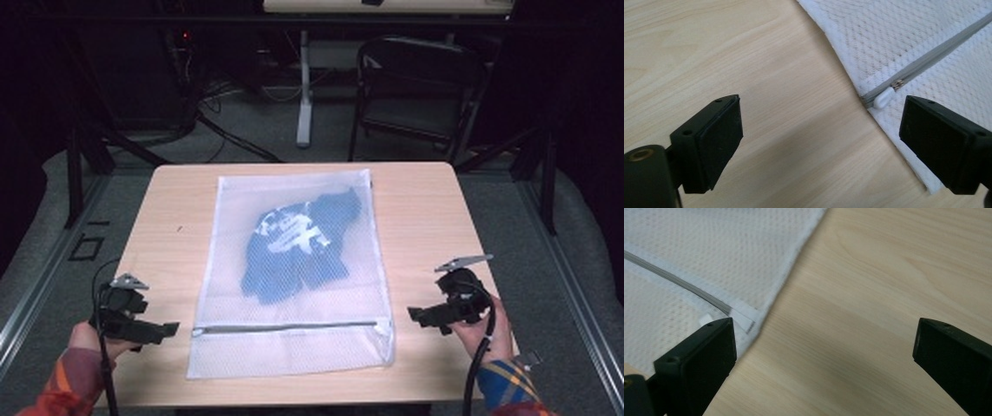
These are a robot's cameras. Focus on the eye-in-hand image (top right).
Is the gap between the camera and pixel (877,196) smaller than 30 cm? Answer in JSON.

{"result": true}

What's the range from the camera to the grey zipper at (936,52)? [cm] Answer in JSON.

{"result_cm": 18.4}

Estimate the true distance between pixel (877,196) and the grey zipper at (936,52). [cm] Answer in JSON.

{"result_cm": 14.8}

